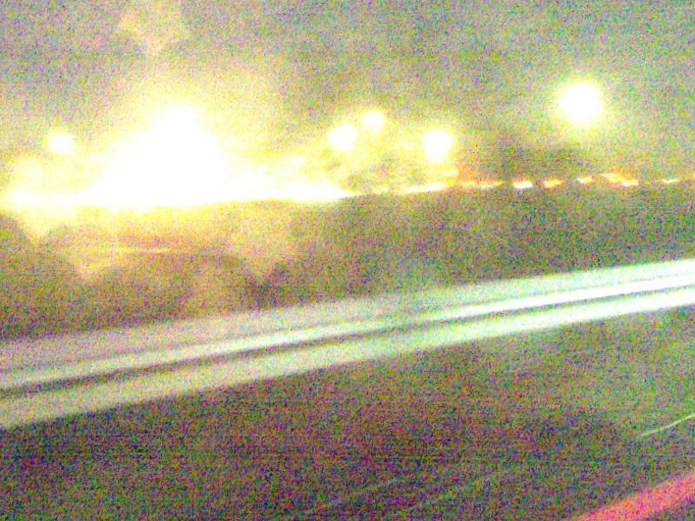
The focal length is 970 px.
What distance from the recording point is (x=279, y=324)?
48.5 m

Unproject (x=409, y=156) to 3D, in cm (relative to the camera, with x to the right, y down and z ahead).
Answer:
(458, -764, 7635)

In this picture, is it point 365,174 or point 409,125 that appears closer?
point 365,174

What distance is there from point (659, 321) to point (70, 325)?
32138 mm

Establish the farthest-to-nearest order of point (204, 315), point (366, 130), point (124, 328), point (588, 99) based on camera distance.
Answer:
point (366, 130) > point (204, 315) > point (124, 328) > point (588, 99)

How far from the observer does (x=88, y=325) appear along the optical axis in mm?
38490

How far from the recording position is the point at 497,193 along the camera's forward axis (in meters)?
16.3

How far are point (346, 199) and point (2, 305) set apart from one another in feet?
136

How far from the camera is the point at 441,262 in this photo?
14132mm

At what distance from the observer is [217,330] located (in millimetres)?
40072

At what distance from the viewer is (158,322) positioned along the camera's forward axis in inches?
1531

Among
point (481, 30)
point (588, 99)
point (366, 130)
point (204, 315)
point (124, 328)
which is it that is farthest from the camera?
point (481, 30)

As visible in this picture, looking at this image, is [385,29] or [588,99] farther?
[385,29]

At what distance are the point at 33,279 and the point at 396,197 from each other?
3452 cm

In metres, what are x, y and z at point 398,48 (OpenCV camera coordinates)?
(3.85, -15.62, 75.97)

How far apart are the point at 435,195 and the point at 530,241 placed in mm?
63608

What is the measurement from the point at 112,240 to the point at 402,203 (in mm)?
23111

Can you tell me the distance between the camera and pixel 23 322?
128 ft

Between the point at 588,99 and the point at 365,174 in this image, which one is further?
the point at 365,174

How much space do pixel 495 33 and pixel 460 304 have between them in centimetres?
6764

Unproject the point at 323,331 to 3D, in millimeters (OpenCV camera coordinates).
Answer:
(-1070, 2771, 41466)

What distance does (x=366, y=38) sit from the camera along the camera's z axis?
75885 mm

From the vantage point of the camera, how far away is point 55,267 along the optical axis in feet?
203
